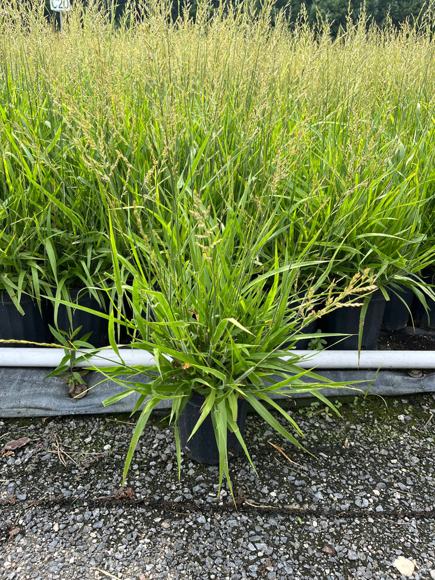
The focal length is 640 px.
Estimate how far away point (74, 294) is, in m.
1.862
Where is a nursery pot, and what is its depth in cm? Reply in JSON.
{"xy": [206, 432], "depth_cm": 156.3}
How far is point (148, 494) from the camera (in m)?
1.521
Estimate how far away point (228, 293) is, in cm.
146.9
